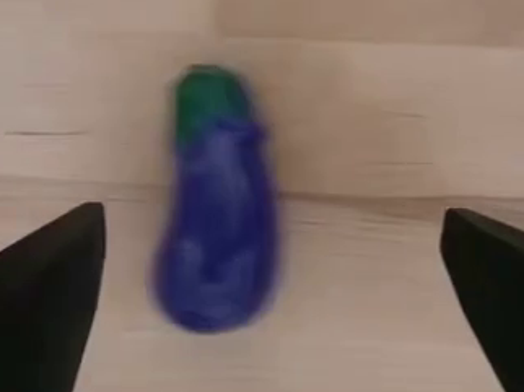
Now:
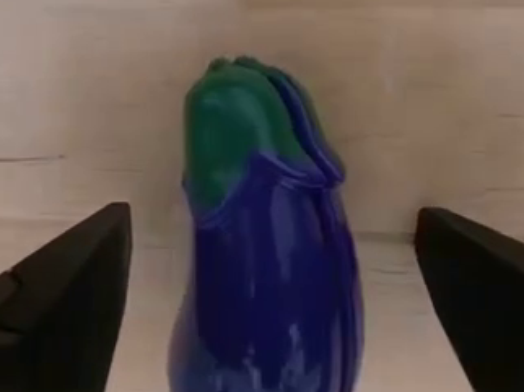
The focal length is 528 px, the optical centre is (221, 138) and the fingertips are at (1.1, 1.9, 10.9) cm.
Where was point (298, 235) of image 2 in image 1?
[237, 169]
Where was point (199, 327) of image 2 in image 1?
[181, 231]
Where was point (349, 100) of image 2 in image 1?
[282, 97]
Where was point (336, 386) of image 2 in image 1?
[251, 278]
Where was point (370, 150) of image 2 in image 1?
[297, 133]
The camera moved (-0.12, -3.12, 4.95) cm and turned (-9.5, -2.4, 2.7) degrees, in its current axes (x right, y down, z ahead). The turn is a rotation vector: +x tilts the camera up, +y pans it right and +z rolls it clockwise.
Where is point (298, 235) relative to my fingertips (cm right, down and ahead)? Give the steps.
Match in image 1: (237, 169)
Lens distortion: small
Without the rotation = (237, 169) rotated by (9.5, 2.4, -2.7) degrees = (259, 80)
Parallax in y = 80 - 235 = -155 px
Pixels from centre = 80 - 138 = -58 px
Depth = (focal length * move down - pixels from centre * move ahead) / parallax = (528 * (-3.12) - (-58) * 4.95) / (-155) = (-1647.36 - (-287.1)) / (-155) = -1360.26 / (-155) = 8.8 cm
Right of the camera = (x - centre x) * depth / focal length = (298 - 221) * 8.8 / 528 = 1.3 cm
Down from the camera = (y - centre y) * depth / focal length = (235 - 138) * 8.8 / 528 = 1.6 cm
From the fingertips = (right, down, depth) - fingertips = (1.3, 1.6, 8.8) - (1.1, 1.9, 10.9) = (0.2, -0.3, -2.1) cm
Would closing now pinch that exact spot? yes
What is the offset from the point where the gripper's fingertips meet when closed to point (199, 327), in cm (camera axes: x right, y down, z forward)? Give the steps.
Match in image 1: (181, 231)
Lens distortion: small
Without the rotation = (181, 231) rotated by (9.5, 2.4, -2.7) degrees = (206, 144)
Parallax in y = 144 - 327 = -183 px
Pixels from centre = 144 - 138 = 6 px
Depth = (focal length * move down - pixels from centre * move ahead) / parallax = (528 * (-3.12) - 6 * 4.95) / (-183) = (-1647.36 - 29.7) / (-183) = -1677.06 / (-183) = 9.2 cm
Right of the camera = (x - centre x) * depth / focal length = (199 - 221) * 9.2 / 528 = -0.4 cm
Down from the camera = (y - centre y) * depth / focal length = (327 - 138) * 9.2 / 528 = 3.3 cm
From the fingertips = (right, down, depth) - fingertips = (-0.4, 3.3, 9.2) - (1.1, 1.9, 10.9) = (-1.5, 1.4, -1.7) cm
Would closing now pinch that exact spot? yes
